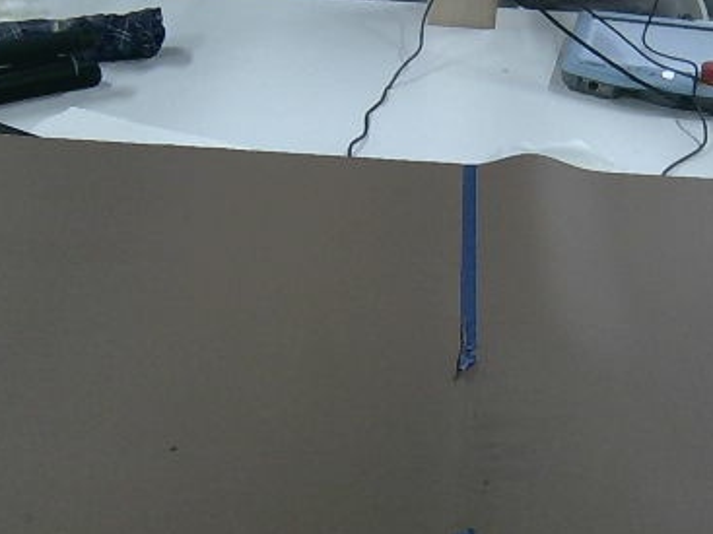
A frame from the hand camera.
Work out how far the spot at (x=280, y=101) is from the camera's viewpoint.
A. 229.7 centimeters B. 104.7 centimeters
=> B
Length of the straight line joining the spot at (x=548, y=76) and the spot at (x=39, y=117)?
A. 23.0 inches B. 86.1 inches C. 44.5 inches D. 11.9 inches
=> A
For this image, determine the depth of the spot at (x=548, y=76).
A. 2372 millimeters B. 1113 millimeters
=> B
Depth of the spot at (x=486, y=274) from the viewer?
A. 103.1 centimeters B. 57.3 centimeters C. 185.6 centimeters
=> B
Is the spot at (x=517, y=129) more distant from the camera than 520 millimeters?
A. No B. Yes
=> B
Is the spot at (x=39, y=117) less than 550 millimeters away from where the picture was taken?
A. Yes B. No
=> B
